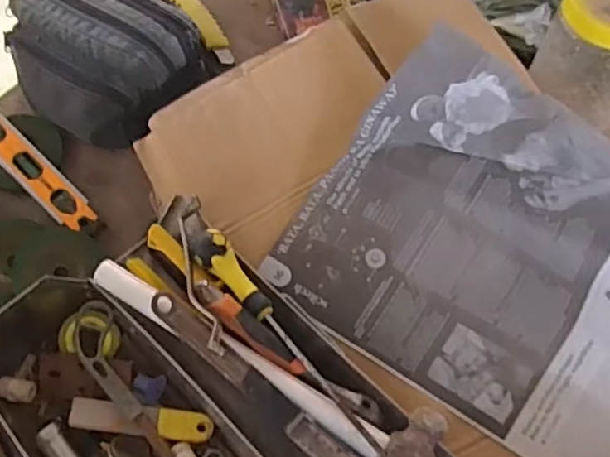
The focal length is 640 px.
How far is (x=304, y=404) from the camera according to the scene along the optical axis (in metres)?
0.535

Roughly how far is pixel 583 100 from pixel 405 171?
215 mm

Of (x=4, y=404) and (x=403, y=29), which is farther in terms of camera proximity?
(x=403, y=29)

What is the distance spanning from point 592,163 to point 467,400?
0.259 meters

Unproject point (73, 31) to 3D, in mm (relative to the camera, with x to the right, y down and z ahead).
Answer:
(-254, -215, 679)

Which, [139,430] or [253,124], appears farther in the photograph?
[253,124]

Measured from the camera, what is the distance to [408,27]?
2.308ft

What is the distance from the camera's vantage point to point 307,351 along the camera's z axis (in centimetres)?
56.9

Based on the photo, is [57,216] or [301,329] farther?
[57,216]

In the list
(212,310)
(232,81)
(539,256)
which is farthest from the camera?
(232,81)

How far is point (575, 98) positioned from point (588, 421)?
0.332 m

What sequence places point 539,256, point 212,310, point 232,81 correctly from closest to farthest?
point 212,310, point 539,256, point 232,81

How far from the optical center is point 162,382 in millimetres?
603

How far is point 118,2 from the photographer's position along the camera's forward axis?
68.5 centimetres

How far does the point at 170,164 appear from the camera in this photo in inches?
26.68

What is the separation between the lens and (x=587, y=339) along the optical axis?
59.5cm

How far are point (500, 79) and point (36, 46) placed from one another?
0.482 m

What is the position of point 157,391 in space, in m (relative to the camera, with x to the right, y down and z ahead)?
(-0.143, 0.156, 0.597)

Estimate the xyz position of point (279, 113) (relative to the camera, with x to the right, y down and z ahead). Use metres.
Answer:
(-0.029, -0.118, 0.664)

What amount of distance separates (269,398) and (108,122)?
0.378 m

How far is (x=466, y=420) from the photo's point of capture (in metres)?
0.583

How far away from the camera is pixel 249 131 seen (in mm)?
664

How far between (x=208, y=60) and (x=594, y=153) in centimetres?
45.6
